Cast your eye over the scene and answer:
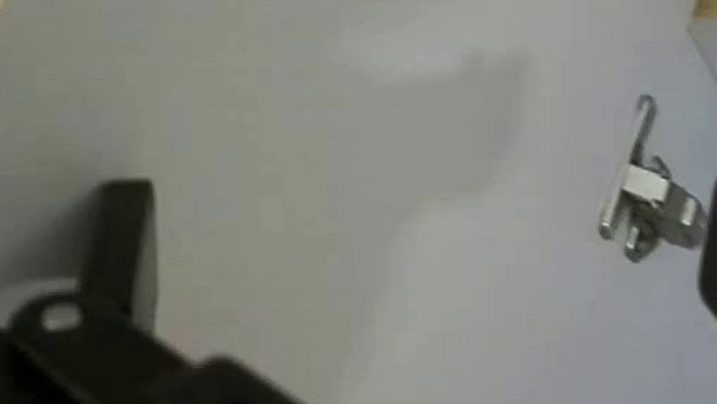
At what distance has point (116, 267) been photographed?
0.414ft

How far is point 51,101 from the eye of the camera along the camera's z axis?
147mm

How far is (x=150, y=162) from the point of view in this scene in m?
0.169

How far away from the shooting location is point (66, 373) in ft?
0.338

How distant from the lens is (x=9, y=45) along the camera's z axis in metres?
0.138

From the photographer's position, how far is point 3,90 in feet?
0.457

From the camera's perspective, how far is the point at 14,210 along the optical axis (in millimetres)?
146

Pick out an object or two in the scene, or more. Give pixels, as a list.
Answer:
- hinge (649, 203)
